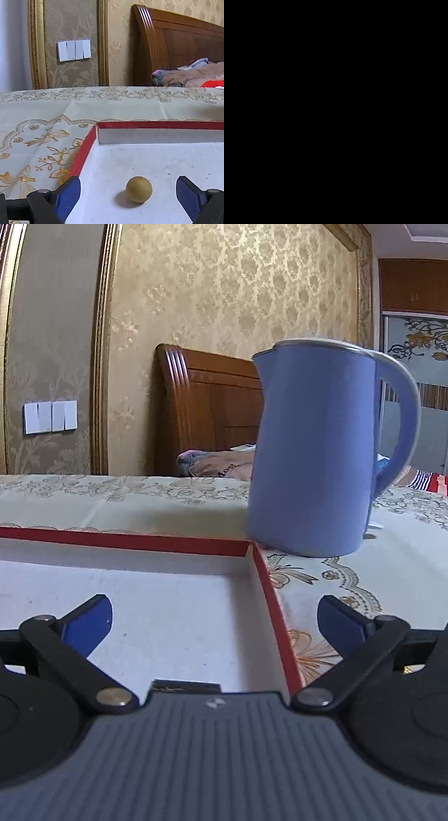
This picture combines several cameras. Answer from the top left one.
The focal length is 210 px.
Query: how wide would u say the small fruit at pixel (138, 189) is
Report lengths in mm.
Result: 27
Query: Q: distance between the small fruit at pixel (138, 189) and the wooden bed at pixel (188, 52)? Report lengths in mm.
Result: 1496
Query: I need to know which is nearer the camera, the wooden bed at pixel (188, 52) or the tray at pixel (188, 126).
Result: tray
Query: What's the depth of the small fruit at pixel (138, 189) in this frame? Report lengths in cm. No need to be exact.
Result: 20
